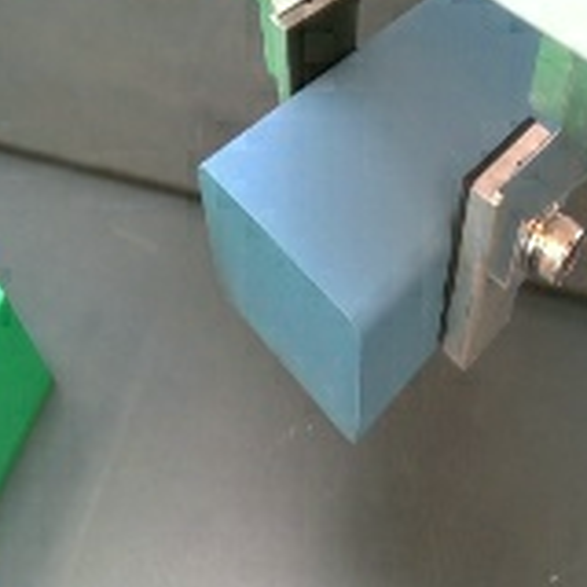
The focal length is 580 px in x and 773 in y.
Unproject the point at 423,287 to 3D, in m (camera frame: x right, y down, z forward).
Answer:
(0.027, -0.001, 0.118)

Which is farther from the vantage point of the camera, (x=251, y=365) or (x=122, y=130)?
(x=122, y=130)

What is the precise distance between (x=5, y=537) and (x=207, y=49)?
199 mm

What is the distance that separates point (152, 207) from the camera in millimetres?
332

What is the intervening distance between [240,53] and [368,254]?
0.706 ft

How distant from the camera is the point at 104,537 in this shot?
0.794 ft

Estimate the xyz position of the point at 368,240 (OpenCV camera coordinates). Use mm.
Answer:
(15, -8, 117)

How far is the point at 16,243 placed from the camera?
32.4cm

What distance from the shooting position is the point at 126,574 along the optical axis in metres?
0.23

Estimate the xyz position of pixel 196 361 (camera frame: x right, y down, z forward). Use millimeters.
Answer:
(-46, 25, 281)

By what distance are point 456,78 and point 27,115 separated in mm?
281

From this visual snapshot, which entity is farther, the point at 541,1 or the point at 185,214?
the point at 185,214

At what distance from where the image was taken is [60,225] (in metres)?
0.33

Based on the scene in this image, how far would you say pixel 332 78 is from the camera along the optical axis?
0.15m

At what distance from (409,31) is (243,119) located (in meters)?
0.17

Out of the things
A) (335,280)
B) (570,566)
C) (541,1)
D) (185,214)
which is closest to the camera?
(541,1)

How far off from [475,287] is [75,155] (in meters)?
0.28

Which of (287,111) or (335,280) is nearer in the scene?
(335,280)

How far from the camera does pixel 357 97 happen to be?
0.467 ft

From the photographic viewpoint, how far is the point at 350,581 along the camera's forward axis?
22.5 cm

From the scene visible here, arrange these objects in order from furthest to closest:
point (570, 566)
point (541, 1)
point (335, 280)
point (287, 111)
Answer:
point (570, 566) > point (287, 111) > point (335, 280) > point (541, 1)

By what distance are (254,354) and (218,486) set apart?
5.3 centimetres

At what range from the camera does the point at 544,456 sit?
243 mm
